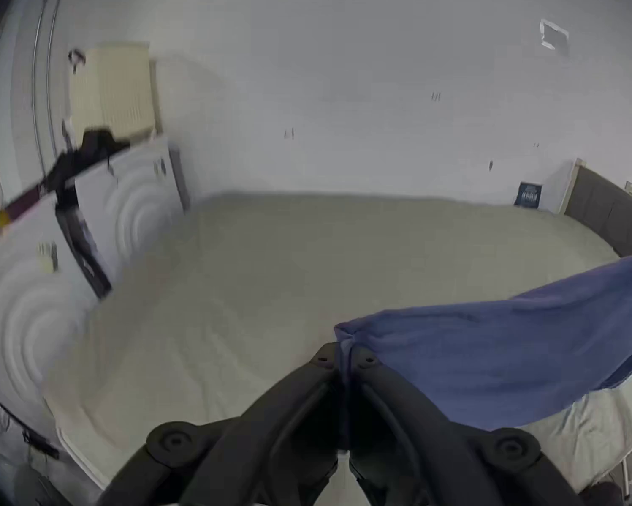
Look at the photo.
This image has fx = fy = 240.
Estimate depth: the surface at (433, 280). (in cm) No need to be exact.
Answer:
56cm
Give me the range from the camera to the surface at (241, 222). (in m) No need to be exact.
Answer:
0.87m
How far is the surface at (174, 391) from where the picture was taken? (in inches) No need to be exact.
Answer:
14in
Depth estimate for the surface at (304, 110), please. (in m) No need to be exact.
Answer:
0.93m
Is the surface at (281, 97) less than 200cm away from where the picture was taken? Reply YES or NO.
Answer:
YES
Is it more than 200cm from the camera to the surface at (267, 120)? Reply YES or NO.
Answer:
NO
